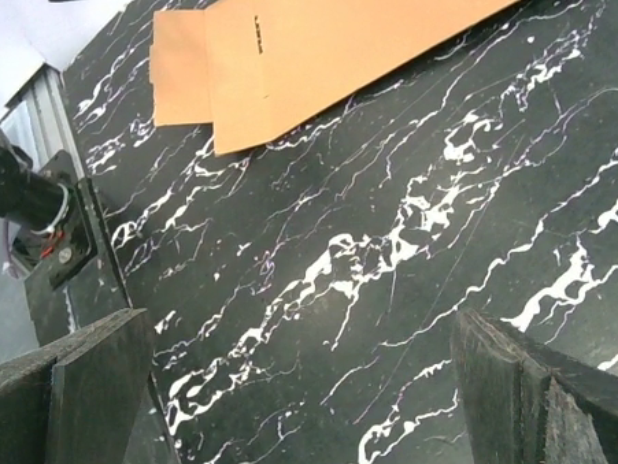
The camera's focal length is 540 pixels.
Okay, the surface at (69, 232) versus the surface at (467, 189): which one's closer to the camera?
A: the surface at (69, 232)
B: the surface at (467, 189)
B: the surface at (467, 189)
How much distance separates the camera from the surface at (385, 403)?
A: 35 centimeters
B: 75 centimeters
A: 35 centimeters
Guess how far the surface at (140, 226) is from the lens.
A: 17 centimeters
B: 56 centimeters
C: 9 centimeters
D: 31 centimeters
B: 56 centimeters
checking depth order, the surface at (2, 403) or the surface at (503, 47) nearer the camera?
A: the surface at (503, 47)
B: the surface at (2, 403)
B: the surface at (2, 403)
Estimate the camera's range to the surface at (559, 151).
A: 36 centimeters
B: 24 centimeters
A: 36 centimeters
